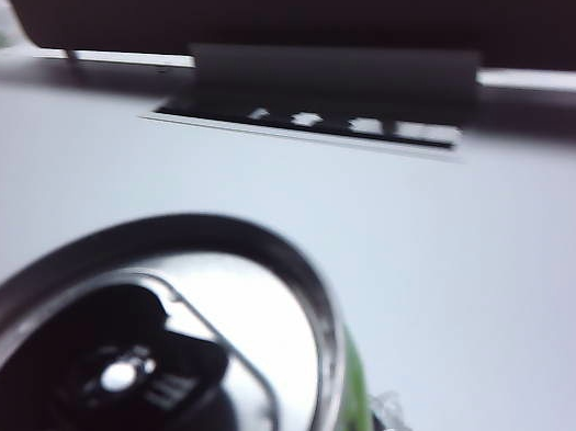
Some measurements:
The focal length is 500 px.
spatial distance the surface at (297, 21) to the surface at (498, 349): 0.437m
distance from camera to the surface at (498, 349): 0.278m
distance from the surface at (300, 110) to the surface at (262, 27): 0.126m
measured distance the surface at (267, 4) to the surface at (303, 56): 0.079m
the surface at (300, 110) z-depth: 0.564m
